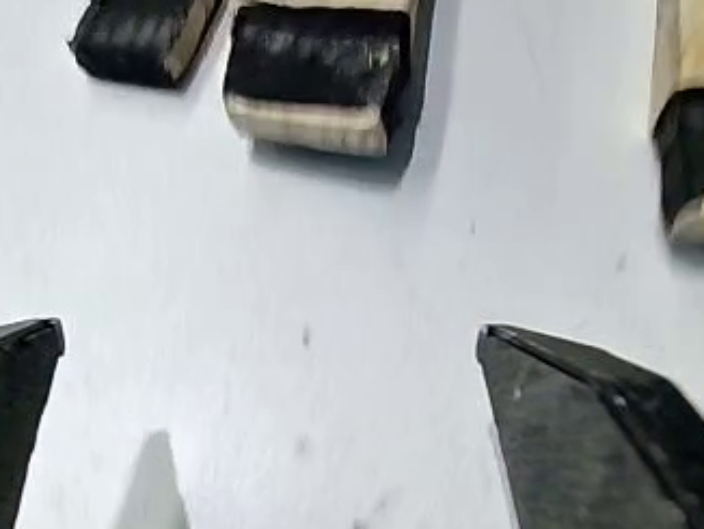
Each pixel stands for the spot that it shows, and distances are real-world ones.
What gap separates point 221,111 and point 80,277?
49 millimetres

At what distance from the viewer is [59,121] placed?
0.489ft

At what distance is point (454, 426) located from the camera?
0.114 metres

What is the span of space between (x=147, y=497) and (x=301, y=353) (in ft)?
0.125

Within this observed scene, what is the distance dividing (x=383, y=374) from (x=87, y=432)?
56mm

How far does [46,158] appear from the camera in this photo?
0.145 meters

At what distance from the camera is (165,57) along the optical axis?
0.144 metres

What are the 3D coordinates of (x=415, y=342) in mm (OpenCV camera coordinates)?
(12, 15, 122)

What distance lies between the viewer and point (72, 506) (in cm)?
11.1

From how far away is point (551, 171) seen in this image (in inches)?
5.40

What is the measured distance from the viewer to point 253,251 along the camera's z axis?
132 mm

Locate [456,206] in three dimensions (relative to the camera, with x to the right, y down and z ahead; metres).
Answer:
(0.021, -0.011, 0.135)

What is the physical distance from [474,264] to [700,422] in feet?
0.217

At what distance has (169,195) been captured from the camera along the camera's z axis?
139mm

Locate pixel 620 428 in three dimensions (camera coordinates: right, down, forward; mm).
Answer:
(26, 16, 65)

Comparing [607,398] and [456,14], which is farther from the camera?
[456,14]

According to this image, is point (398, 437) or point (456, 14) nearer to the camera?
point (398, 437)

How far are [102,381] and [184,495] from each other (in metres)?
0.028

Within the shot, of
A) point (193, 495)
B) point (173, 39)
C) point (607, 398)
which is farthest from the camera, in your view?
point (173, 39)

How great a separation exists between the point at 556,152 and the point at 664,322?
0.040 metres

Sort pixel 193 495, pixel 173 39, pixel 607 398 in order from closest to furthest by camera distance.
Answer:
1. pixel 607 398
2. pixel 193 495
3. pixel 173 39

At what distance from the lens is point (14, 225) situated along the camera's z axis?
0.137 metres

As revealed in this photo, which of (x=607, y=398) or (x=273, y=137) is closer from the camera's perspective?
(x=607, y=398)
